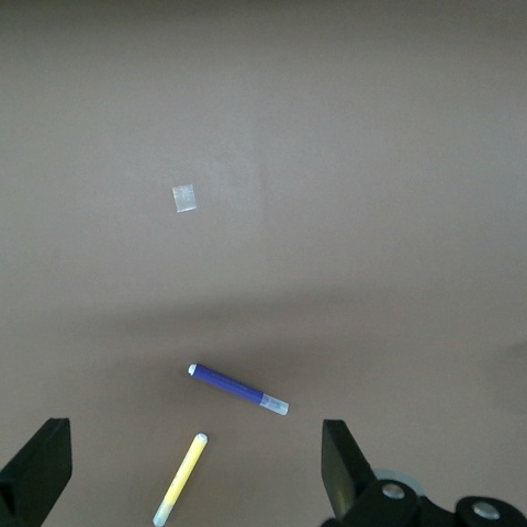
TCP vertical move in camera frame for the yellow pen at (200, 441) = down
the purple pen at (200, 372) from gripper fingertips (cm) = 36.2
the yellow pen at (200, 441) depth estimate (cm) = 53.0
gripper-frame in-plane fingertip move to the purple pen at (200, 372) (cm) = 1.9 to the left and 9.6 down
